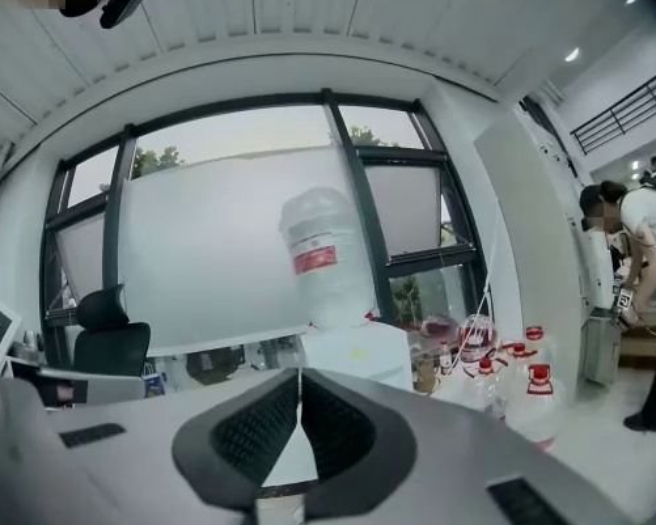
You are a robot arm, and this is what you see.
Say whether the bottle @ column 322, row 254 sits closer to the lens than the spot at pixel column 237, row 258 does. Return JSON. -> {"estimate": true}
Of the two, the dispenser @ column 364, row 351 and the spot at pixel column 169, row 386, which one is farther back? Return JSON. -> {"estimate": "spot at pixel column 169, row 386"}
Which one is more in the foreground, the spot at pixel column 242, row 312 or the spot at pixel column 445, row 224? Return JSON. -> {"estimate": "spot at pixel column 242, row 312"}
Is the spot at pixel column 470, row 283 more remote from the camera than the spot at pixel column 206, row 376? Return JSON. -> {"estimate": true}
What depth would a depth sensor at the camera report for the spot at pixel column 457, row 162? [metres] A rough figure will do. Return JSON. -> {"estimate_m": 1.42}
